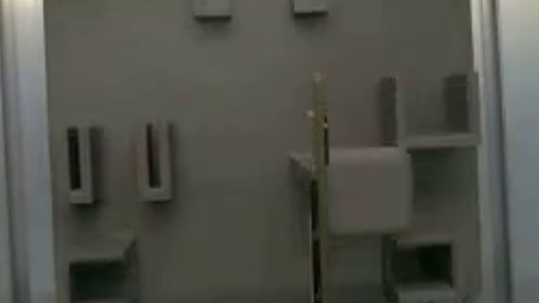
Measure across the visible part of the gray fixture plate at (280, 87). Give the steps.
Real span ≈ 20.1 cm
Opposite edges: (48, 96), (474, 80)
Apparent span = √((474 − 48)² + (96 − 80)²) = 426 px
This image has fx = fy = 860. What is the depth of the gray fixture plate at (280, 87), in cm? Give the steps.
Depth = focal length × real span ÷ apparent span = 860 × 20.1 ÷ 426 = 40.6 cm
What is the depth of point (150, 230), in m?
0.413
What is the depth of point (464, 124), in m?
0.391
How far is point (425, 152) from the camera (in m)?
0.419
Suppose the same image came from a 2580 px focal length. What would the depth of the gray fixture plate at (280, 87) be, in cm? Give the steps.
Depth = focal length × real span ÷ apparent span = 2580 × 20.1 ÷ 426 = 121.7 cm
